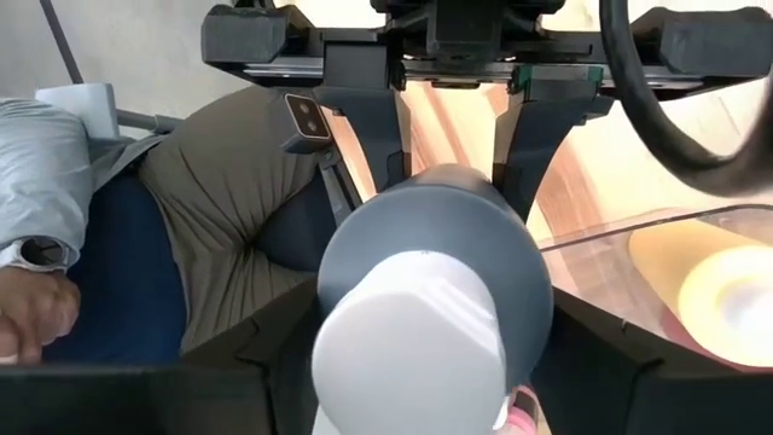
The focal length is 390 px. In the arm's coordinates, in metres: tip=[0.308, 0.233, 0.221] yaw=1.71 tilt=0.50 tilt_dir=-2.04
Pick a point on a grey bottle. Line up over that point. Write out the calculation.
Grey bottle: at (436, 253)
Spot straight below the gripper: (424, 286)
Gap right in the picture ≈ 0.013 m
Gap up in the picture ≈ 0.014 m
Picture right, in the arm's axes = (cos(yaw), sin(yaw)) = (cos(1.71), sin(1.71)) = (-0.139, 0.990)
Picture up, in the arm's axes = (-sin(yaw), cos(yaw)) = (-0.990, -0.139)
Move = gap right · picture right + gap up · picture up = 0.013 · (-0.139, 0.990) + 0.014 · (-0.990, -0.139) = (-0.016, 0.011) m
Goal = tip + move = (0.308, 0.233) + (-0.016, 0.011) = (0.292, 0.244) m
Length of the move = √((-0.016)² + 0.011²) = 0.019 m
Already lined up (within 0.02 m)? 0.019 < 0.02, so yes
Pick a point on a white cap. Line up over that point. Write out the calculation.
White cap: at (411, 320)
Spot straight below the gripper: (424, 286)
Gap right in the picture ≈ 0.014 m (measured in the arm's xy plane; from this camera angle, the point appears left of the landing spot)
Gap up in the picture ≈ 0.006 m (measured in the arm's xy plane; from this camera angle, the point appears below the landing spot)
Picture right, in the arm's axes = (cos(yaw), sin(yaw)) = (cos(1.71), sin(1.71)) = (-0.139, 0.990)
Picture up, in the arm's axes = (-sin(yaw), cos(yaw)) = (-0.990, -0.139)
Move = gap right · picture right + gap up · picture up = 0.014 · (-0.139, 0.990) + 0.006 · (-0.990, -0.139) = (-0.008, 0.013) m
Goal = tip + move = (0.308, 0.233) + (-0.008, 0.013) = (0.300, 0.246) m
Length of the move = √((-0.008)² + 0.013²) = 0.015 m
Already lined up (within 0.02 m)? 0.015 < 0.02, so yes
